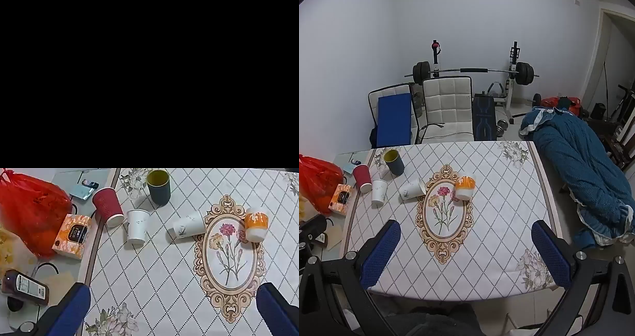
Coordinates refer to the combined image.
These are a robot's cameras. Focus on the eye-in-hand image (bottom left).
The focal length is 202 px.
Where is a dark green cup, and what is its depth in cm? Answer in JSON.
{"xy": [158, 187], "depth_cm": 60.4}
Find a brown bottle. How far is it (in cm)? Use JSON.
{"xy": [20, 286], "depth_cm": 40.6}
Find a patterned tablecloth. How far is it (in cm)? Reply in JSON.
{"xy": [164, 298], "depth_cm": 52.3}
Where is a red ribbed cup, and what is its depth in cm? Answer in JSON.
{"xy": [108, 207], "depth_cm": 61.8}
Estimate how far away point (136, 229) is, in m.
0.578
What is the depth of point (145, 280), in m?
0.553
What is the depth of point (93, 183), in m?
0.754
